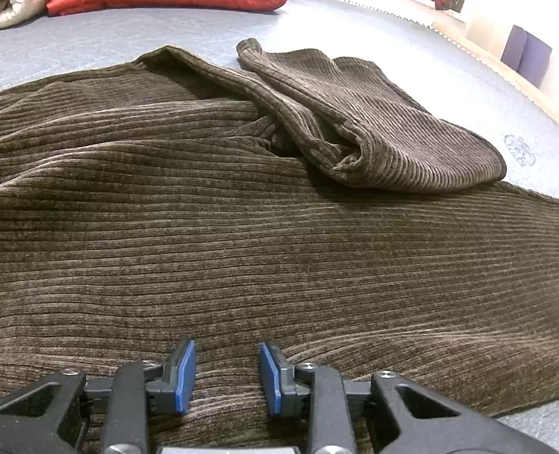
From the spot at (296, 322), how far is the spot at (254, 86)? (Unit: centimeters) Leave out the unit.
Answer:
19.7
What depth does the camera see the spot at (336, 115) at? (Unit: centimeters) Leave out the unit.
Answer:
26.2
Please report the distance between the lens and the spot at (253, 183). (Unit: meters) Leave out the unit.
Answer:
0.244
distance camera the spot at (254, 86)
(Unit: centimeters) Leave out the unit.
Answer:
28.4
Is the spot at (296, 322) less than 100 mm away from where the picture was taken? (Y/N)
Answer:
N
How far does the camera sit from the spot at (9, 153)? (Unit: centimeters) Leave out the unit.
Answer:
17.1
